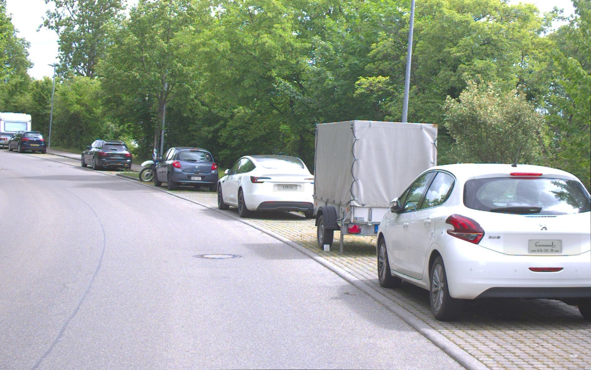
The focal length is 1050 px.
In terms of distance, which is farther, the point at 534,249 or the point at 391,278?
the point at 391,278

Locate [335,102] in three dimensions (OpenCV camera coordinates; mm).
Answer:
(1265, -2345, 31760)

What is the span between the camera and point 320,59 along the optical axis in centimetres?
3506

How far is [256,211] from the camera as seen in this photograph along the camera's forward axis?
24.2 m

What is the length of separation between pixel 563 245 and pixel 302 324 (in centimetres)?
252

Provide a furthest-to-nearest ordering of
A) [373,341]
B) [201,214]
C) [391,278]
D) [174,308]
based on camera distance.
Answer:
[201,214]
[391,278]
[174,308]
[373,341]

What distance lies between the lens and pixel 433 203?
9.55 meters

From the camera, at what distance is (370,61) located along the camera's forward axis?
30.3 m

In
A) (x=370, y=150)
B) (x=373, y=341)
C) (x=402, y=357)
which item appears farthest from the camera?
(x=370, y=150)

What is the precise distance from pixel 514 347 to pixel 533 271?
0.89m

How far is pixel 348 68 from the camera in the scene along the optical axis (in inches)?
1248

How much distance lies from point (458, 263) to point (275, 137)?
3938cm

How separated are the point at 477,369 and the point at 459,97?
67.1 feet

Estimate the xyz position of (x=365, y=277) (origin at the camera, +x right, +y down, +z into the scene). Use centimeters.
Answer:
(92, 123, 1351)

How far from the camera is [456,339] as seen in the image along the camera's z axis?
893 centimetres

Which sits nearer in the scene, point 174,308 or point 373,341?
point 373,341

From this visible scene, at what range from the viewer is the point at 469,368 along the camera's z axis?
7.87 m

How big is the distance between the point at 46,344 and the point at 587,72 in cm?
1615

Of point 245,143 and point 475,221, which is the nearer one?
point 475,221

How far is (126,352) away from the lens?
336 inches

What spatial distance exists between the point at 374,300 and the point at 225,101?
31998mm

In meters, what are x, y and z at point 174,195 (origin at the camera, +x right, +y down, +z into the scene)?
(-3.79, 0.46, 33.46)

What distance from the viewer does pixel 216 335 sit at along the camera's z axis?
9.32 meters
